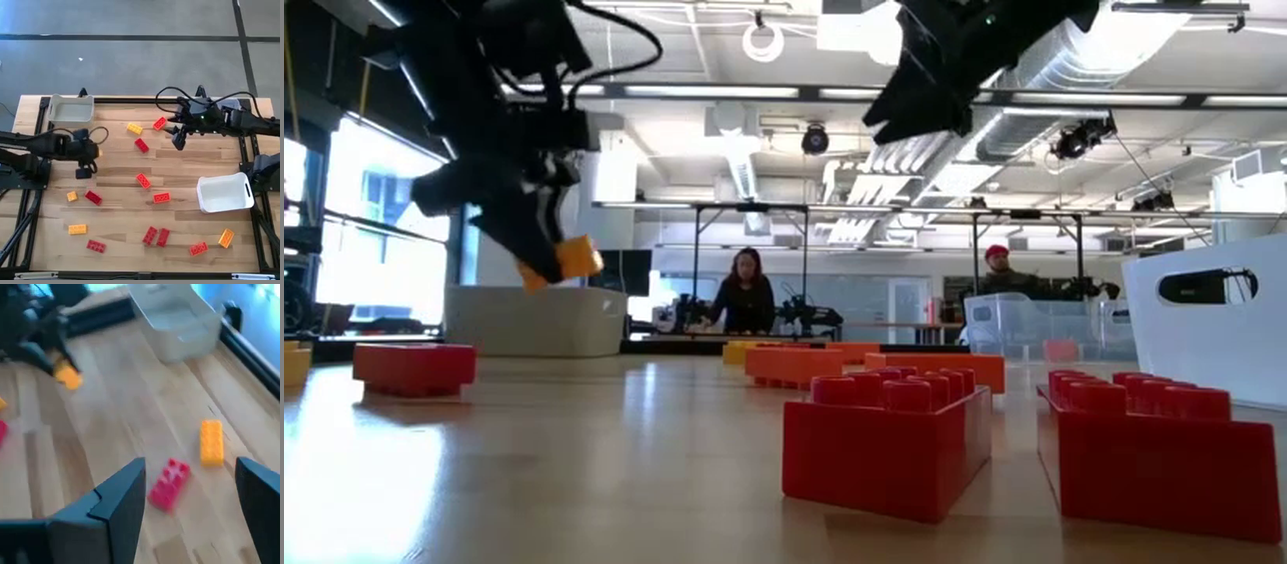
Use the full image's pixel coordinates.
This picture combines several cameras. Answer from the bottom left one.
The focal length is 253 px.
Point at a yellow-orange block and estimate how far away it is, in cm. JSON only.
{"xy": [211, 442], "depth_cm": 35.8}
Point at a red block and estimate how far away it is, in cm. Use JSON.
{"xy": [169, 483], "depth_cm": 32.6}
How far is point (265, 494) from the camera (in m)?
0.08
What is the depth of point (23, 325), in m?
0.30
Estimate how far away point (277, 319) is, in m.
2.06
